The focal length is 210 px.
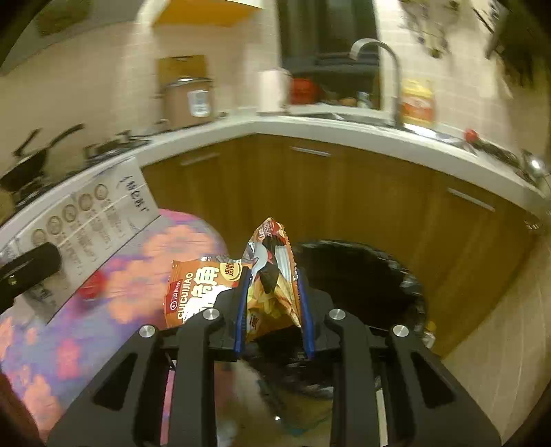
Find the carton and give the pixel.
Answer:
(86, 220)

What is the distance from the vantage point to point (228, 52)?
1015mm

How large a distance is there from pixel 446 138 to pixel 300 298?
3.142 feet

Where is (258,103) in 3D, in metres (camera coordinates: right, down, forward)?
(-0.079, -0.579, 0.899)

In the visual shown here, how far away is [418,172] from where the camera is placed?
1.389 feet

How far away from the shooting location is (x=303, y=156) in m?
0.666

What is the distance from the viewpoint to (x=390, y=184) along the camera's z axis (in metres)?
0.500

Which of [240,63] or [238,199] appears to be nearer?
[238,199]

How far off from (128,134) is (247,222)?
66.2 cm

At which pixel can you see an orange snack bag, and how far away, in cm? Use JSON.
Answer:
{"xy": [272, 285], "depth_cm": 9.8}

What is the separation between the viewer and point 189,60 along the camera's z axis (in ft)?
2.867

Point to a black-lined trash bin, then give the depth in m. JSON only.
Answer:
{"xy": [362, 275], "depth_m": 0.350}

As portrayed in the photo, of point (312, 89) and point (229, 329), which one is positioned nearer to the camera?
point (229, 329)

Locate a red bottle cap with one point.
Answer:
(90, 288)

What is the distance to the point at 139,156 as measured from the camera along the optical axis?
19.46 inches

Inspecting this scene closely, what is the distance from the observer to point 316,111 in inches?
40.98

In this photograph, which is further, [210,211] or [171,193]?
[210,211]

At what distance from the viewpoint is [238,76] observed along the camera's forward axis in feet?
3.545

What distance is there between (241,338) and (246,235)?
906 millimetres

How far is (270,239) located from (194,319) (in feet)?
0.224

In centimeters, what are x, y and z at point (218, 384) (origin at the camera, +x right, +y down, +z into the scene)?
(-6.3, 18.0, 18.1)
